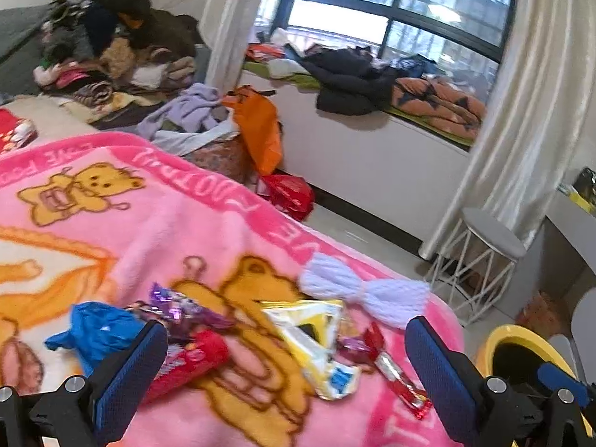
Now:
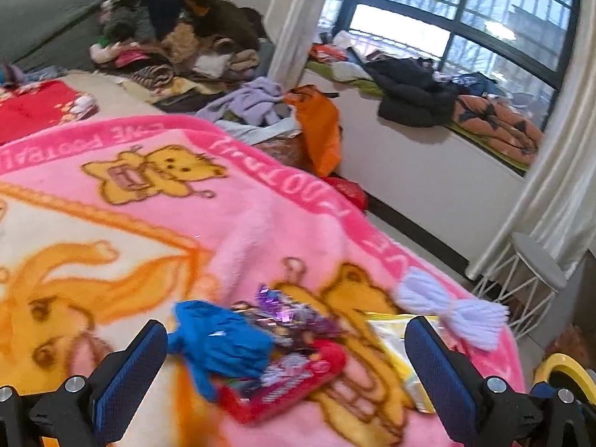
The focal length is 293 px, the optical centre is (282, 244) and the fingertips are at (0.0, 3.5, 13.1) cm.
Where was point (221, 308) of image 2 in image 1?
[114, 307]
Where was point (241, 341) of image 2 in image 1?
[118, 332]
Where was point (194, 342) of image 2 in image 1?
[81, 336]
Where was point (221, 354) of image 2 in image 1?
[100, 345]
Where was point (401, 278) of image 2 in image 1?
[305, 265]
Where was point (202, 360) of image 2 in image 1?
[89, 352]
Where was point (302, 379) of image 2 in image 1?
[175, 366]
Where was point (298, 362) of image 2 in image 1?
[173, 351]
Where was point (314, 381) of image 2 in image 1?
[190, 369]
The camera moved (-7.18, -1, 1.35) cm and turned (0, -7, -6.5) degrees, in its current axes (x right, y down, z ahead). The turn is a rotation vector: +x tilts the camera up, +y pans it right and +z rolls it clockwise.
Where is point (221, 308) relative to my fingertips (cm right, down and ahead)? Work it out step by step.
Match in image 1: (114, 307)
Lens distortion: too large to triangulate
Depth by eye ≈ 20.5 cm
Right of the camera ≈ -4.4 cm
Down from the camera ≈ 4.6 cm
Offset = (right, down, depth) - fingertips = (-4.4, 4.6, 20.5) - (0.0, 3.5, 13.1) = (-4.4, 1.1, 7.4) cm
Between the fingers? no
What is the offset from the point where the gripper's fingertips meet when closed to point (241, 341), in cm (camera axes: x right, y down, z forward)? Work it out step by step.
Match in image 1: (118, 332)
Lens distortion: too large to triangulate
Depth by eye ≈ 17.2 cm
Right of the camera ≈ -2.5 cm
Down from the camera ≈ 5.9 cm
Offset = (right, down, depth) - fingertips = (-2.5, 5.9, 17.2) - (0.0, 3.5, 13.1) = (-2.5, 2.4, 4.1) cm
Between the fingers? no
